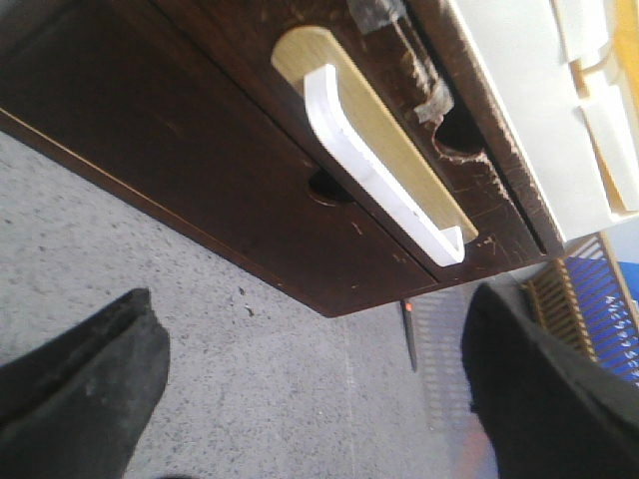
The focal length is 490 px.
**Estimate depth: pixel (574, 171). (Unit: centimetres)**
About 28.7 centimetres.

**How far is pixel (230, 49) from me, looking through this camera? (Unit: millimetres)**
207 millimetres or so.

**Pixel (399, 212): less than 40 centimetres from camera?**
yes

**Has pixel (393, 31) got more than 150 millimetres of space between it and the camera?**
yes

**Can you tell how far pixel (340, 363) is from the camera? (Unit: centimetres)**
Its depth is about 44.2 centimetres.

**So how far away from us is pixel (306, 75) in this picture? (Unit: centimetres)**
That's 21.4 centimetres.

